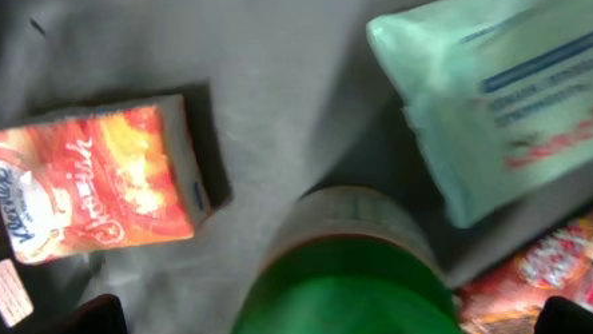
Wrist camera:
Can you estimate how far the surface at column 55, row 213 is from the surface at column 588, row 177 (centimeters)? Return JSON. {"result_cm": 20.8}
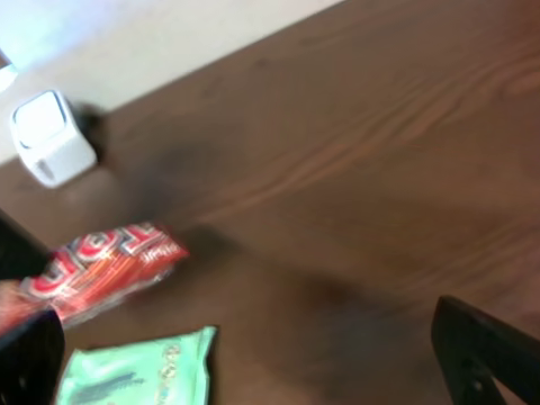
Can you estimate how far the surface at column 9, row 108 is from the surface at column 44, row 340 (centimeters)? Return JSON. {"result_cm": 64.5}
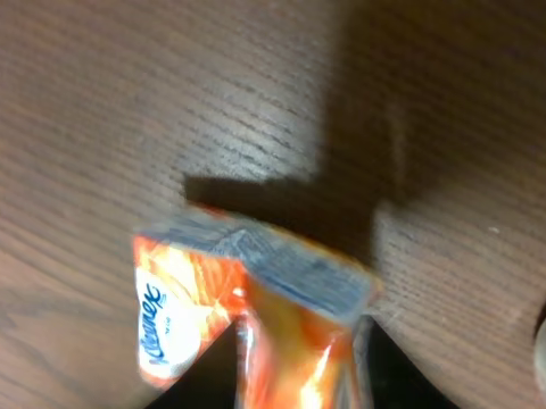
Can you estimate how far the surface at column 454, row 161 is from the surface at column 133, row 200 (centimeters)? Return JSON. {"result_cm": 10.2}
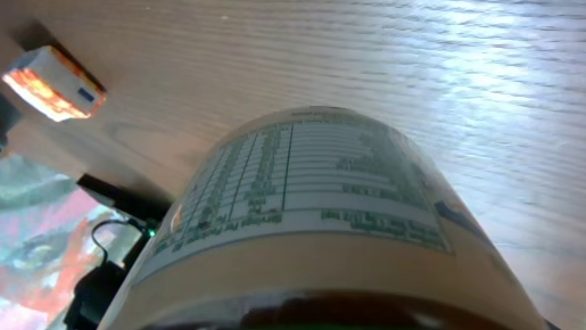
Can you estimate how far the surface at column 445, row 263 is from the surface at column 543, row 225 (centimeters)? Return JSON. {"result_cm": 15.1}
